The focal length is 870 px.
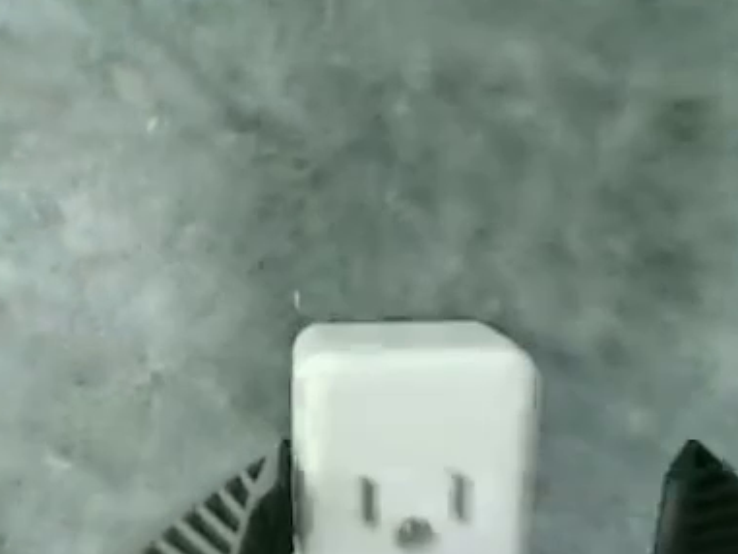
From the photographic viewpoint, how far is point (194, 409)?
127 millimetres

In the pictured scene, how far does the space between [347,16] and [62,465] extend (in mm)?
75

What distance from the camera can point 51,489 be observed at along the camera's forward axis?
0.424ft

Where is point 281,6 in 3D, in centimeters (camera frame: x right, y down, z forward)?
(-1.1, -3.4, 11.1)

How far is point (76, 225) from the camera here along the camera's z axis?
4.64 inches

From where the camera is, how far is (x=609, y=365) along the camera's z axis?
0.128m

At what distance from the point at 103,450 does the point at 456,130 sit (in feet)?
0.224

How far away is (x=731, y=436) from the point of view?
0.436 feet

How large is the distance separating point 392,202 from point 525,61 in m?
0.025

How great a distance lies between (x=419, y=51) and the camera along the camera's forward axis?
0.113 metres

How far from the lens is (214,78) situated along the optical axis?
11.3cm

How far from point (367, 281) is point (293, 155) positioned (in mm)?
20

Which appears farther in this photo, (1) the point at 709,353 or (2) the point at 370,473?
(1) the point at 709,353

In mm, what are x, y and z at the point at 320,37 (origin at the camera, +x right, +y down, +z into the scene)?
(-6, -30, 112)

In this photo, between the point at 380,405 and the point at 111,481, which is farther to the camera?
the point at 111,481

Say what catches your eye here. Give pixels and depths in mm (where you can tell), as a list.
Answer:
- grey desk (55,140): 114 mm
- white socket (413,510)

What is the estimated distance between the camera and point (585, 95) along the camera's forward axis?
11.6 centimetres
